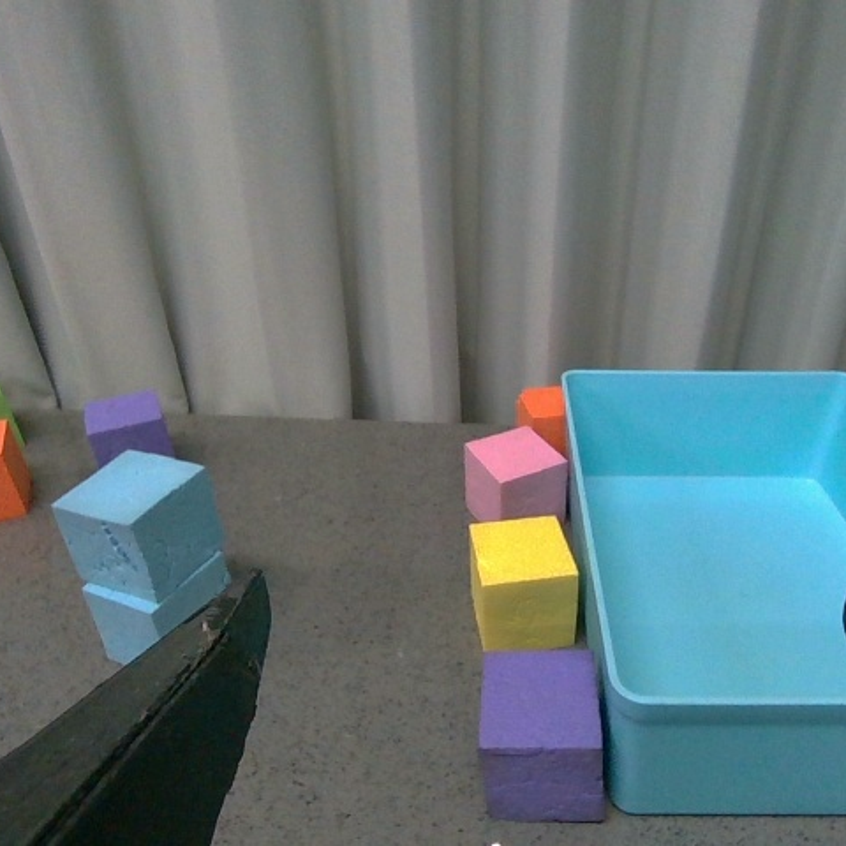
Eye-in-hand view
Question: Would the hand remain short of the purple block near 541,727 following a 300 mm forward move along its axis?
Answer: No.

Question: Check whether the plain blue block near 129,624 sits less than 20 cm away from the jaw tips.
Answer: No.

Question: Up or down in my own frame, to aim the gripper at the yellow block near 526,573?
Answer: Down.

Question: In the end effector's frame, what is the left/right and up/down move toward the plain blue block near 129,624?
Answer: 22.3 cm to the left, then 24.1 cm down.

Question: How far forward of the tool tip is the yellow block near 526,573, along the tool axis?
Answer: 25.0 cm.

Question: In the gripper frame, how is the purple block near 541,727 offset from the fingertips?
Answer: 1.9 cm to the right, then 22.3 cm down, then 14.6 cm forward.

